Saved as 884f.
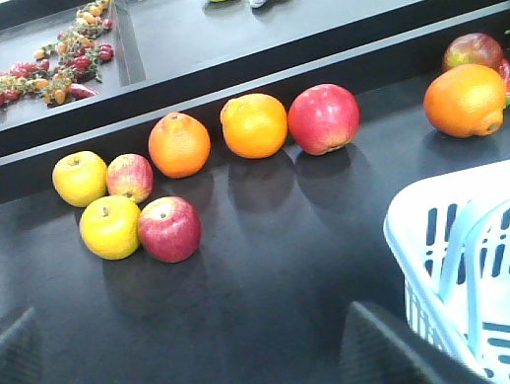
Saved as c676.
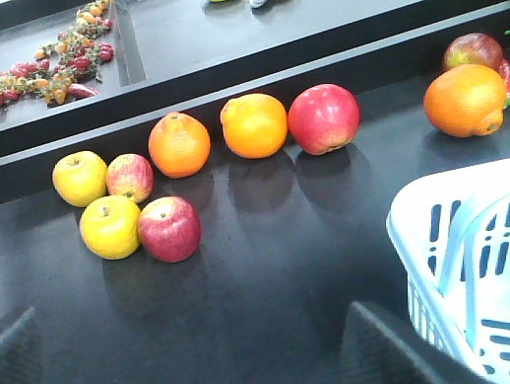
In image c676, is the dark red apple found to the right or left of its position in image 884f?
Left.
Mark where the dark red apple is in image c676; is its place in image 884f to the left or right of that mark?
Right.
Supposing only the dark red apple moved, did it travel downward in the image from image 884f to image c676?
Yes.
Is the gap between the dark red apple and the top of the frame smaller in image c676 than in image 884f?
No.
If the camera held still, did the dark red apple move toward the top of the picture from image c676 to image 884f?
Yes.
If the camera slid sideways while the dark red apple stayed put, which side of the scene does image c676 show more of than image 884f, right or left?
Right.
